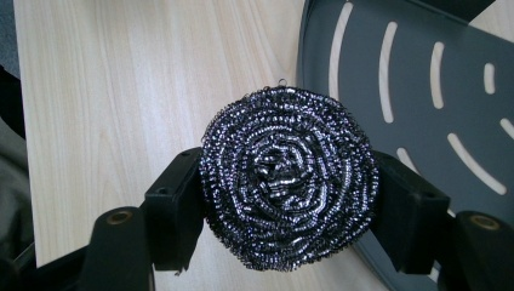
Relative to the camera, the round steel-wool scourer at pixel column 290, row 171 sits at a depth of 7.6 cm.
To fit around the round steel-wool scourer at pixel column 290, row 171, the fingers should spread 5.2 cm.
